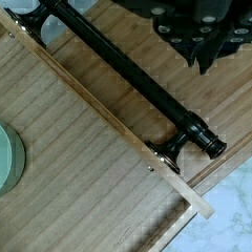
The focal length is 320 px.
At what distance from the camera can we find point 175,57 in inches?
17.14

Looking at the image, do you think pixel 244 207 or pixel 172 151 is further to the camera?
pixel 244 207

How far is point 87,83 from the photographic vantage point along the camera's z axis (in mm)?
445

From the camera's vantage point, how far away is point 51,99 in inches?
17.03

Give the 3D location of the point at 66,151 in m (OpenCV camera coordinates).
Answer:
(-0.077, 0.033, 0.423)

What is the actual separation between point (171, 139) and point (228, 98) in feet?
0.389

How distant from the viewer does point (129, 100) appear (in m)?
0.437

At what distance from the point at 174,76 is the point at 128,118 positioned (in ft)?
0.276

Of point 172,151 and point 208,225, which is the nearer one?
point 172,151

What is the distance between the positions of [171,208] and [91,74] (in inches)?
8.14

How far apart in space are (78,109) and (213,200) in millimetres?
215

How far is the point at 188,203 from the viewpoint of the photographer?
34.0 cm

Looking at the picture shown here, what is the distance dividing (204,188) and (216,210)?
0.040m

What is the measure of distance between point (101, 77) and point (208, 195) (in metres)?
0.215

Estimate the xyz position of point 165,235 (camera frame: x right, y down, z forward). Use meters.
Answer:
(0.039, 0.108, 0.318)

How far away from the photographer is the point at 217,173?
1.353ft

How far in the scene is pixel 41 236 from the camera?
0.415m

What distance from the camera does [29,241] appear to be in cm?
41.6

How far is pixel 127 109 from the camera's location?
0.435 meters

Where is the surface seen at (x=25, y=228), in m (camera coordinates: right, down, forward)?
(-0.127, 0.130, 0.419)
